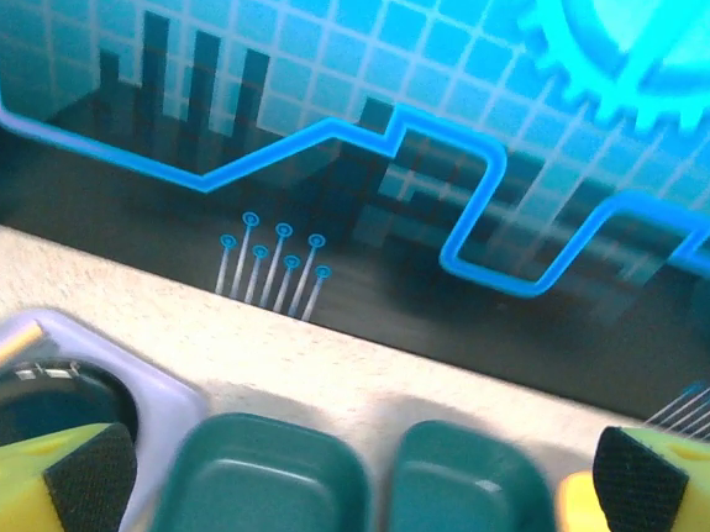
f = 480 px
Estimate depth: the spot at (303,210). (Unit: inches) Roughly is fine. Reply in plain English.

The spot at (303,210) is at a depth of 20 inches.

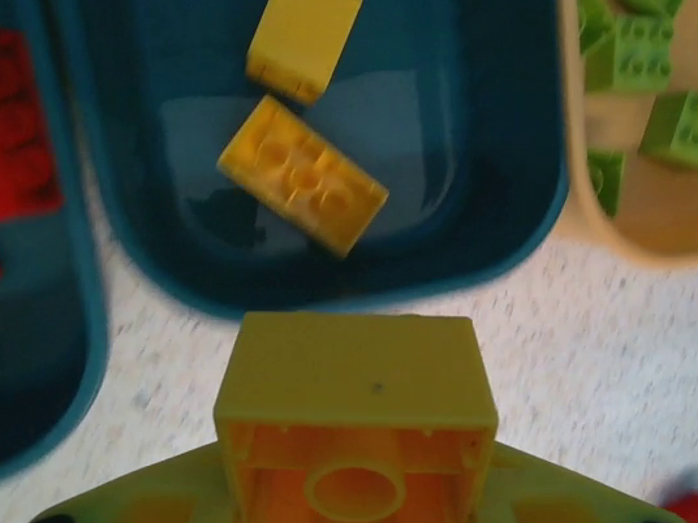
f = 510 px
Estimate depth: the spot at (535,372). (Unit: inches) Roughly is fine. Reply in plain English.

The spot at (535,372) is at a depth of 11 inches.

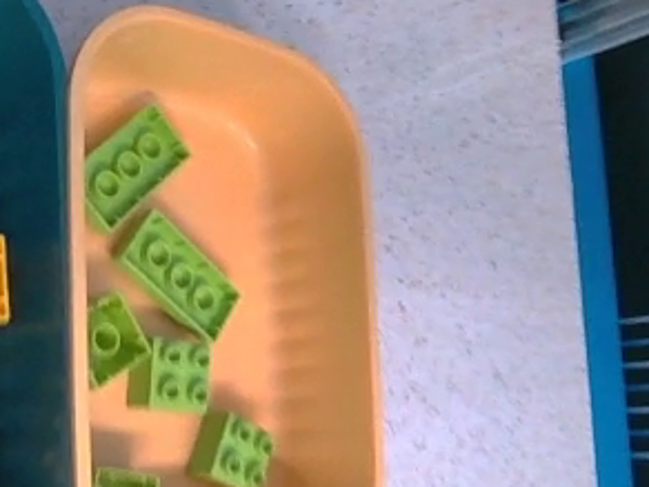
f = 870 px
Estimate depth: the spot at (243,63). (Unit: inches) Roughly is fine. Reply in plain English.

The spot at (243,63) is at a depth of 16 inches.

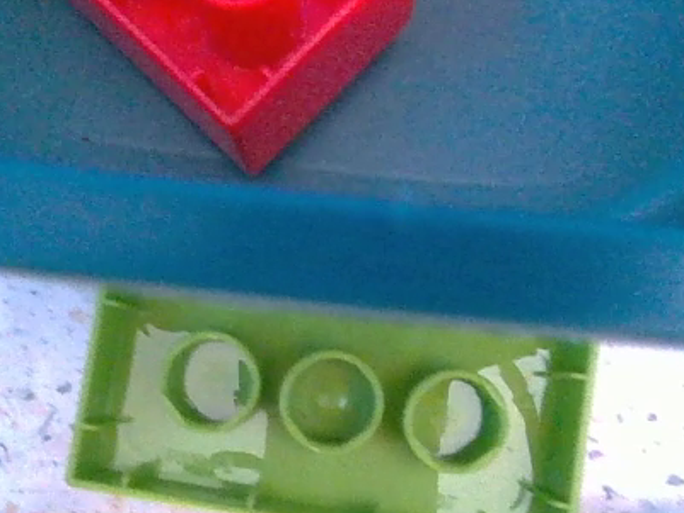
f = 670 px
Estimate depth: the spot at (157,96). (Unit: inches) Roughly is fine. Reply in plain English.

The spot at (157,96) is at a depth of 4 inches.

